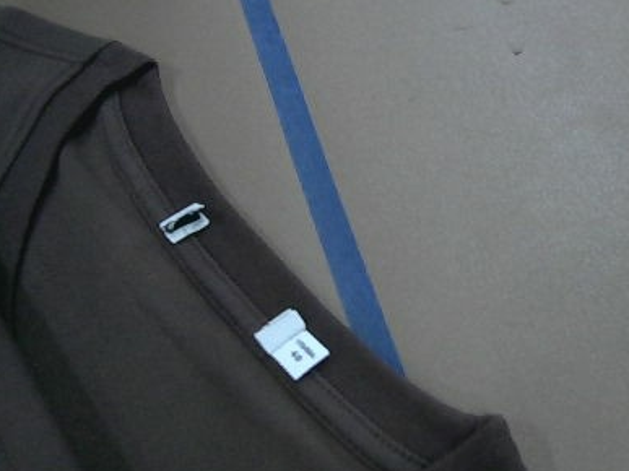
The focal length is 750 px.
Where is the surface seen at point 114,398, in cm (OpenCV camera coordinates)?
(-5.7, 4.7, 22.0)

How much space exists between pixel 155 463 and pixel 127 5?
0.170m

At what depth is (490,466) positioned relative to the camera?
182 mm

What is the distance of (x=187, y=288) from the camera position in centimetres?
22.9

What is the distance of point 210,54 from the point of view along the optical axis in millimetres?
268

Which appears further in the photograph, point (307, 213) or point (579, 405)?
point (307, 213)

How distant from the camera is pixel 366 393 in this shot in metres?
0.201

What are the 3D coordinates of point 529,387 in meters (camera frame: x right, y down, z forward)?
(0.056, 0.040, 0.193)

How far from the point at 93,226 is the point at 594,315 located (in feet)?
0.512

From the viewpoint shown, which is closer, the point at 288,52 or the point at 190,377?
the point at 190,377

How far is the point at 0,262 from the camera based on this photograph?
0.251 meters

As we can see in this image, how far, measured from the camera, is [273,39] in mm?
265

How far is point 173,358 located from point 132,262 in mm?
36

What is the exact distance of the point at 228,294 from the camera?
0.225 meters

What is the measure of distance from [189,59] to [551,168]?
132mm

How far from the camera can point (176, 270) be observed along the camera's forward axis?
233mm

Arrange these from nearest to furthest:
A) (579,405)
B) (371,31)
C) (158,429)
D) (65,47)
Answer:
(579,405), (158,429), (371,31), (65,47)

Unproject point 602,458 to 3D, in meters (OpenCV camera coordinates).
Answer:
(0.071, 0.056, 0.181)

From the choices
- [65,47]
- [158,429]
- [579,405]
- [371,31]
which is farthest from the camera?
[65,47]

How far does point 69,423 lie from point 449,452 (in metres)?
0.109

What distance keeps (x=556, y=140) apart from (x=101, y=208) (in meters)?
0.145

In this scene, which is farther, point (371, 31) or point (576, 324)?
point (371, 31)

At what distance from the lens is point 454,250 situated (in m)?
0.215
